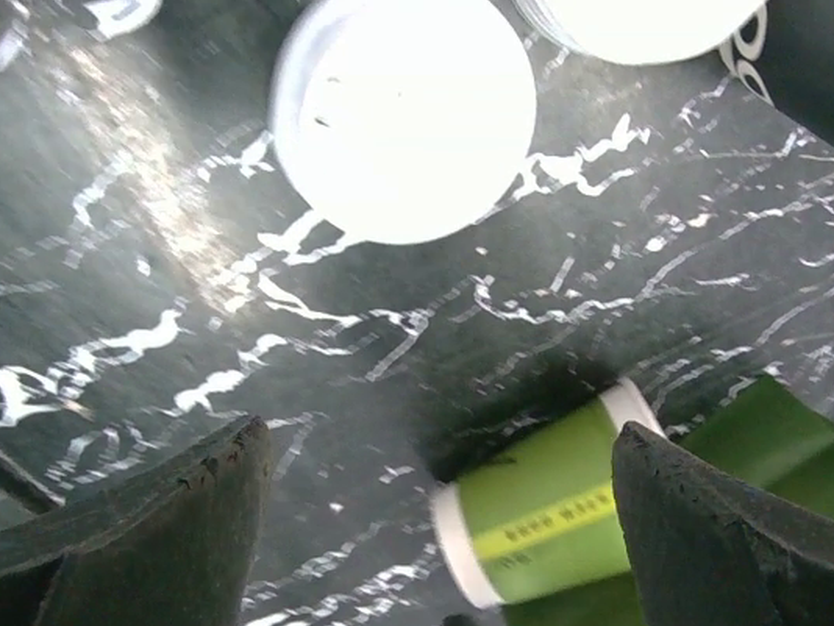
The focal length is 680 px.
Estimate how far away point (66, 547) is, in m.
0.08
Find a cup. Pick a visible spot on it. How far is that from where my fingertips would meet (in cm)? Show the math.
Where the fingertips would meet: pixel (437, 436), depth ~ 14.9 cm
Cup: pixel (527, 528), depth ~ 29.9 cm
Forward = object depth - fingertip depth = 29.9 - 14.9 = 15.0 cm
Right of the fingertips ~ 3.7 cm
Down from the fingertips ~ 5.9 cm
Total distance = sqrt(forward**2 + right**2 + down**2) = sqrt(15.0**2 + 3.7**2 + 5.9**2) = 16.5 cm
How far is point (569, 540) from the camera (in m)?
0.30
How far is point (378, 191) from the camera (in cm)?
23.0
